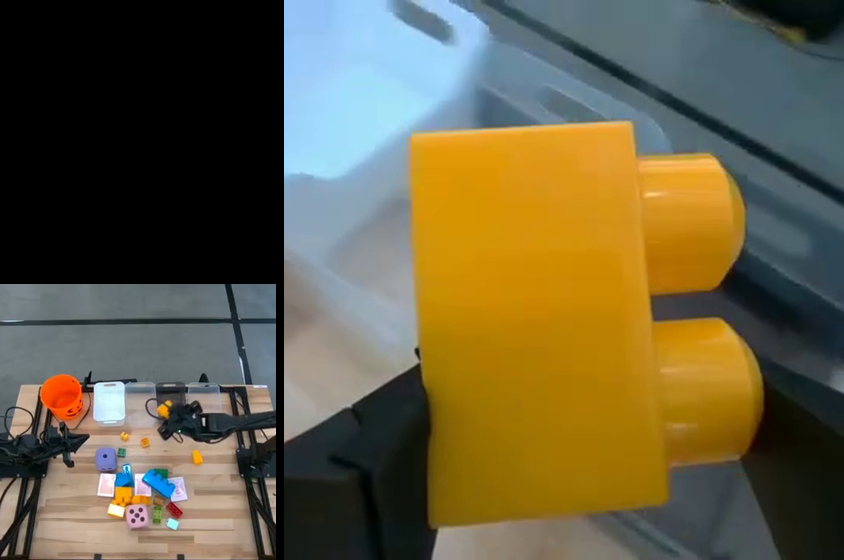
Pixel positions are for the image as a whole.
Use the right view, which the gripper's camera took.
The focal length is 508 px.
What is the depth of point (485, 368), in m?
0.08
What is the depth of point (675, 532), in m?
0.25
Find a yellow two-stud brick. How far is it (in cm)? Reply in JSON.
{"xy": [535, 328], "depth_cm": 8.6}
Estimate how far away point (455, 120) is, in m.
0.34
